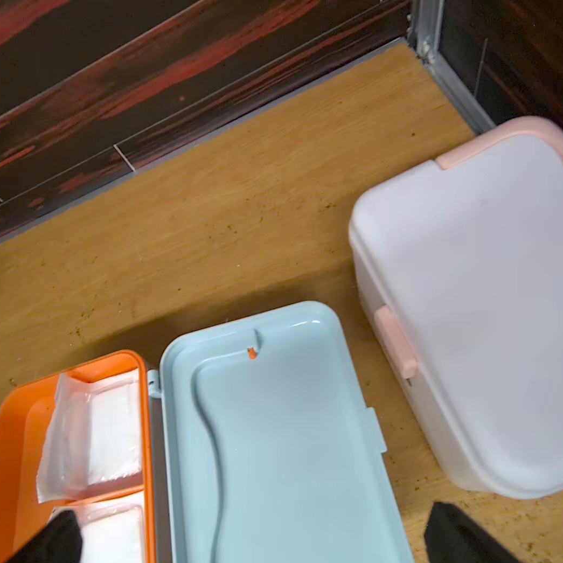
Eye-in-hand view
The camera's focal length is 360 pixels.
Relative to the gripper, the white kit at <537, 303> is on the right.
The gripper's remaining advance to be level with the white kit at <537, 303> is 128 mm.
